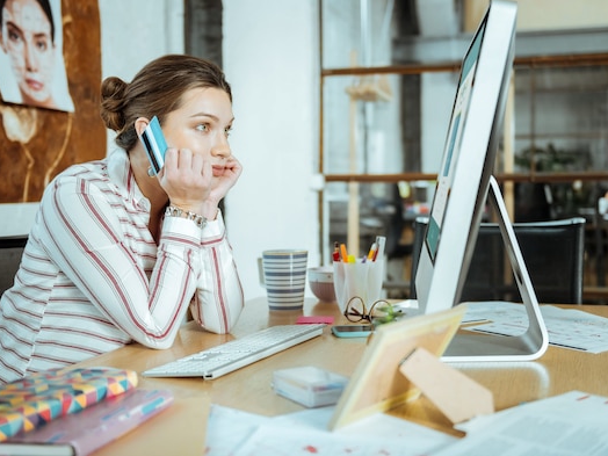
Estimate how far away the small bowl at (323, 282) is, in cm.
159.0
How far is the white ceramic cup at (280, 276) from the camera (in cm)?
150.0
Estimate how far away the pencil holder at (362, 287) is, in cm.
138.6
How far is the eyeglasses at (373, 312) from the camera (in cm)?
136.0
